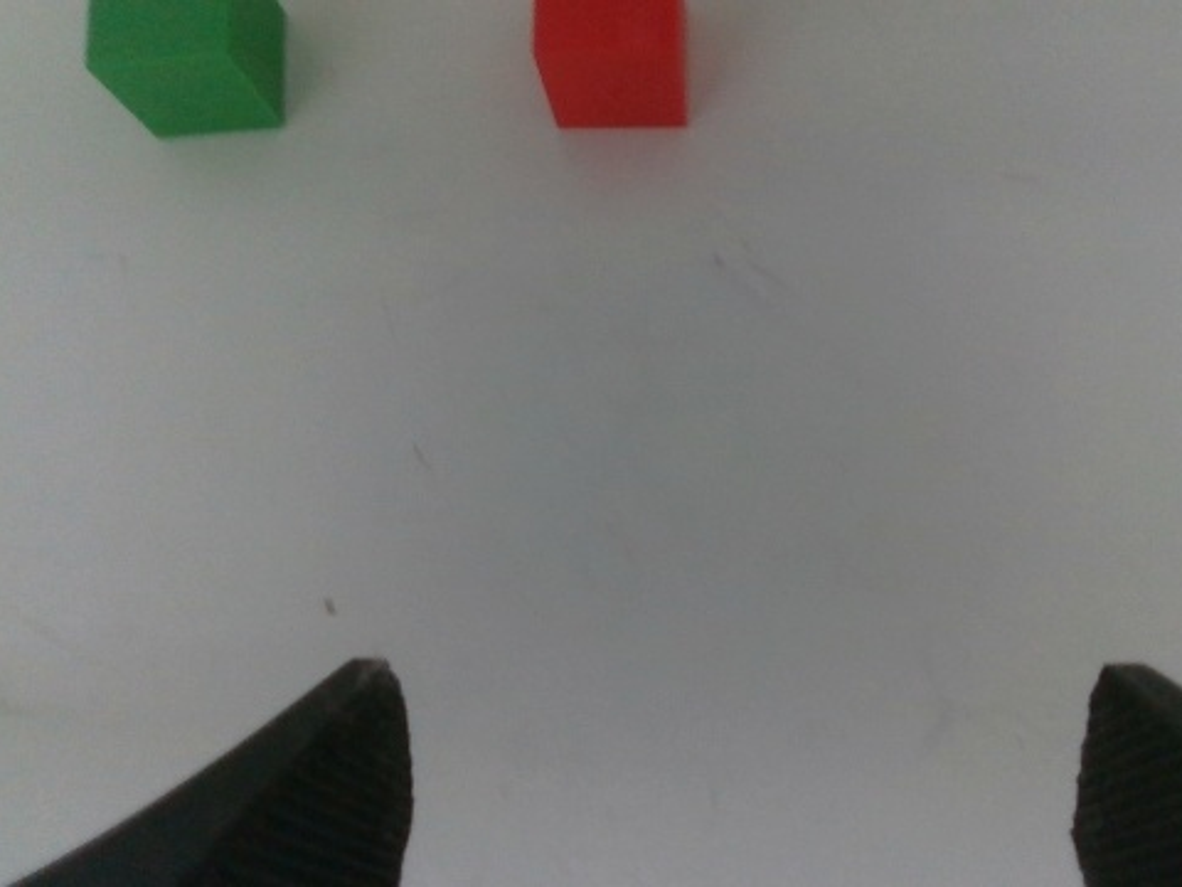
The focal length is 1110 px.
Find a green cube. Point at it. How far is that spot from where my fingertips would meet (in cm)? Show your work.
Where the fingertips would meet: pixel (749, 738), depth ≈ 11.9 cm
Green cube: pixel (190, 60), depth ≈ 39.1 cm
Forward = object depth - fingertip depth = 39.1 - 11.9 = 27.2 cm
Right of the fingertips ≈ -18.0 cm
Down from the fingertips ≈ -16.4 cm
Total distance = √(forward² + right² + down²) = √(27.2² + (-18.0)² + (-16.4)²) = 36.5 cm
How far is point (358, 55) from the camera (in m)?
0.443
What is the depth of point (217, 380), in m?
0.416
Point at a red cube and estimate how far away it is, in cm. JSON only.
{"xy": [614, 60], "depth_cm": 38.2}
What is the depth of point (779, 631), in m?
0.389
